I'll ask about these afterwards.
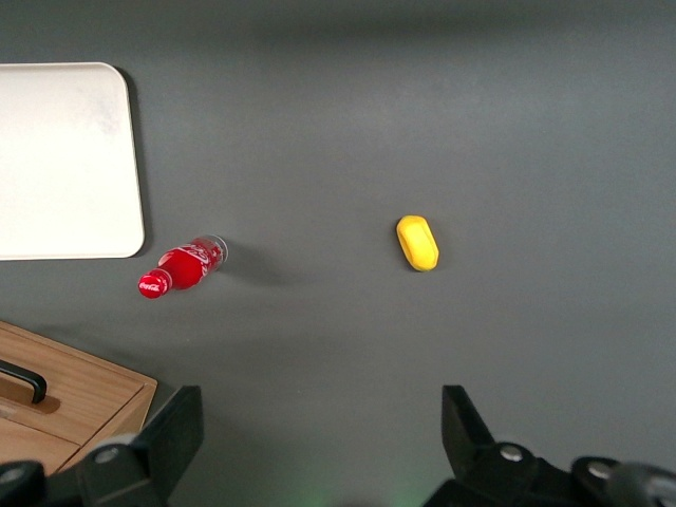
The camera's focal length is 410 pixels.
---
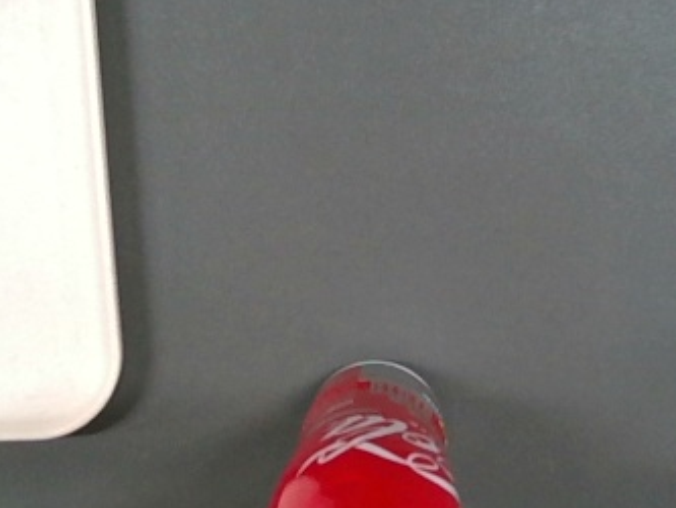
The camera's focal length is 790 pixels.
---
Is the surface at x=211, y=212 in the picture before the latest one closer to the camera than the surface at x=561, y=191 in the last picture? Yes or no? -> No
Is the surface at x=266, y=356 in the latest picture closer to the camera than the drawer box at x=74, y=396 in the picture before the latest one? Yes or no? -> Yes
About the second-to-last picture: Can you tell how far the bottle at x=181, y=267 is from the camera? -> 466 millimeters
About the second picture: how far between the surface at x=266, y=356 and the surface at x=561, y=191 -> 131 millimeters
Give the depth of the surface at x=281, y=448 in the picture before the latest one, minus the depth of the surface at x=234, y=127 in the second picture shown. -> 357 millimeters
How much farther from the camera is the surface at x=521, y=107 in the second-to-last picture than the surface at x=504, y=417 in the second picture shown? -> 252 millimeters
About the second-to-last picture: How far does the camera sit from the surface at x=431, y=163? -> 571 millimeters
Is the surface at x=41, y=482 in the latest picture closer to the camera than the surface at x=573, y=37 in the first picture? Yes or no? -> Yes
